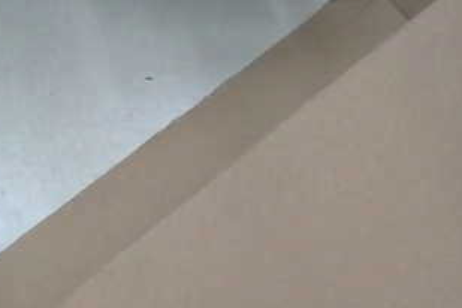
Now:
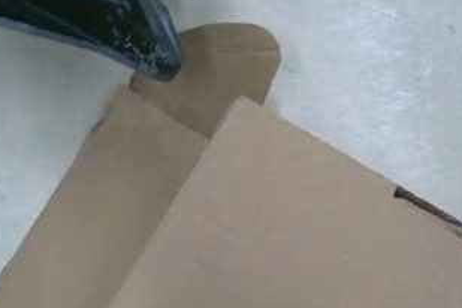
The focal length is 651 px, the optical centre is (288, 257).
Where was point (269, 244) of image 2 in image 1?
[223, 182]
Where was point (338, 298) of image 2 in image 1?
[287, 220]
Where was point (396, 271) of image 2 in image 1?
[336, 193]
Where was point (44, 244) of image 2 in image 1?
[42, 228]
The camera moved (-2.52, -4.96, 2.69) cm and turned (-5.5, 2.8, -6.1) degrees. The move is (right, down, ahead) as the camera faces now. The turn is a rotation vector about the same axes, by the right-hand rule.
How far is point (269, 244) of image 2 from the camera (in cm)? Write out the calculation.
In image 1: (223, 182)
Lens distortion: small
With the camera's turn undone = (223, 182) rotated by (5.5, -2.8, 6.1) degrees = (201, 109)
Disparity in y = 109 - 244 = -135 px
Pixels from centre = 109 - 257 = -148 px
Depth = (focal length × move down - pixels from centre × move ahead) / disparity = (651 × (-4.96) - (-148) × 2.69) / (-135) = (-3228.96 - (-398.12)) / (-135) = -2830.84 / (-135) = 21.0 cm
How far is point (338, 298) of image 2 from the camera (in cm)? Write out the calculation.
In image 1: (287, 220)
Lens distortion: small
With the camera's turn undone = (287, 220) rotated by (5.5, -2.8, 6.1) degrees = (262, 155)
Disparity in y = 155 - 298 = -143 px
Pixels from centre = 155 - 257 = -102 px
Depth = (focal length × move down - pixels from centre × move ahead) / disparity = (651 × (-4.96) - (-102) × 2.69) / (-143) = (-3228.96 - (-274.38)) / (-143) = -2954.58 / (-143) = 20.7 cm
